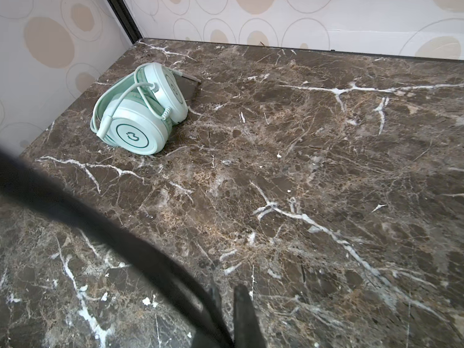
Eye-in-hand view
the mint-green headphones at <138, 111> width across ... 135 millimetres
